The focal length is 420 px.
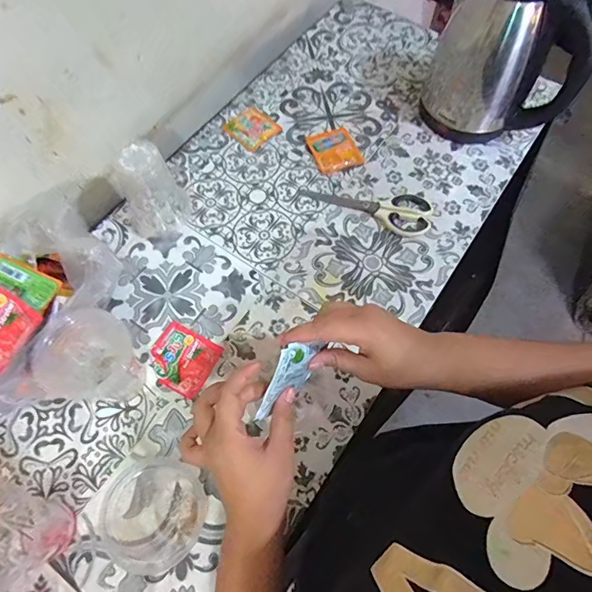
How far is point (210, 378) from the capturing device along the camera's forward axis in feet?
1.722

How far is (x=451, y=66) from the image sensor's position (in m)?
0.643

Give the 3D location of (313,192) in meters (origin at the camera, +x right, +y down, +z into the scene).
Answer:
(0.027, -0.159, 0.646)

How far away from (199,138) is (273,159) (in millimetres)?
129

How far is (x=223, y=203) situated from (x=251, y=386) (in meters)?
0.352

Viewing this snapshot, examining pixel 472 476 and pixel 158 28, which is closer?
pixel 472 476

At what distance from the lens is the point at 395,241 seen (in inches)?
24.10

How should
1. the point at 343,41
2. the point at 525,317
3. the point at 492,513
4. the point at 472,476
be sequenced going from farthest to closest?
the point at 525,317 > the point at 343,41 > the point at 472,476 > the point at 492,513

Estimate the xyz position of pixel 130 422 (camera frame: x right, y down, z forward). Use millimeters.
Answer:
(-195, 150, 501)

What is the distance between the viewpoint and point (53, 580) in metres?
0.434

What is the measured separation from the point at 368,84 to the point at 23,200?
0.576 meters

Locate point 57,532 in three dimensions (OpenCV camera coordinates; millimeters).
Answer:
(-254, 252, 451)

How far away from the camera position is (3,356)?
17.11 inches

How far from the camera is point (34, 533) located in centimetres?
45.2

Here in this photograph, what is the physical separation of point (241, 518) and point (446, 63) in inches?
26.35

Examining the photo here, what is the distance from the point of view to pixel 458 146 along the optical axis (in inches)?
26.92

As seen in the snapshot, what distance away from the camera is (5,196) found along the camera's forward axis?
51.6 cm

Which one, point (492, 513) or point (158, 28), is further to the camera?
point (158, 28)

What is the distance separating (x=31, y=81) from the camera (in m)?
0.476

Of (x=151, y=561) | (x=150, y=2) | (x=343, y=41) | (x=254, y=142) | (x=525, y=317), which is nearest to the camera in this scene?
(x=151, y=561)

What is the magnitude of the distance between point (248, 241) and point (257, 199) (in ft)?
0.243

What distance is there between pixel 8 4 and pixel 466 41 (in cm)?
55.6

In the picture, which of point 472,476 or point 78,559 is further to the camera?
point 78,559
